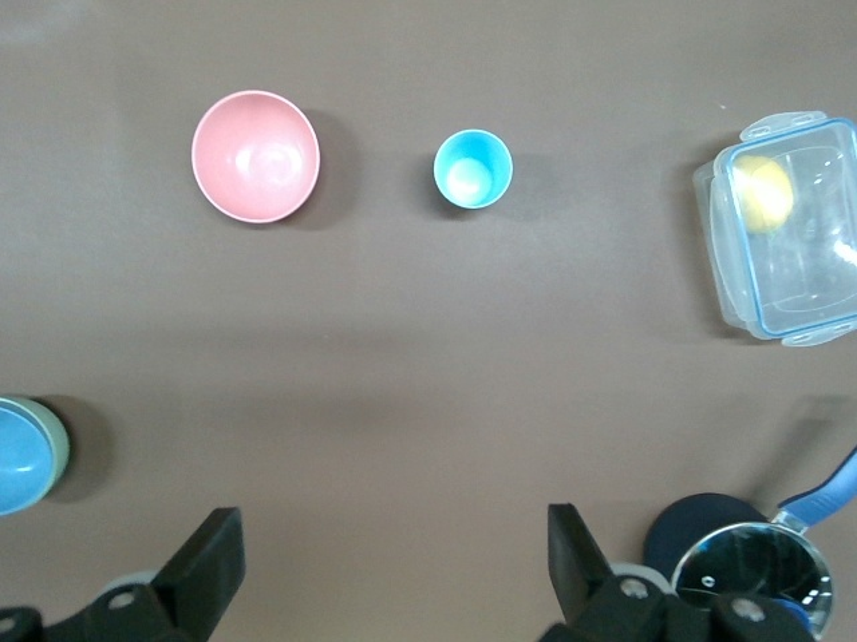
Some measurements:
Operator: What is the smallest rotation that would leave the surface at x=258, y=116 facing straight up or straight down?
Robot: 38 degrees
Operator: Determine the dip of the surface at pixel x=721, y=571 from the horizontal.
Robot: 4 degrees
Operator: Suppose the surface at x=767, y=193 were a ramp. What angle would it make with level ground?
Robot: 6 degrees
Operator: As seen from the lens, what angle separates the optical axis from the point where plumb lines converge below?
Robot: 6 degrees
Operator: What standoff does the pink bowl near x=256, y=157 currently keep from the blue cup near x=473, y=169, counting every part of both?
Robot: 12 cm
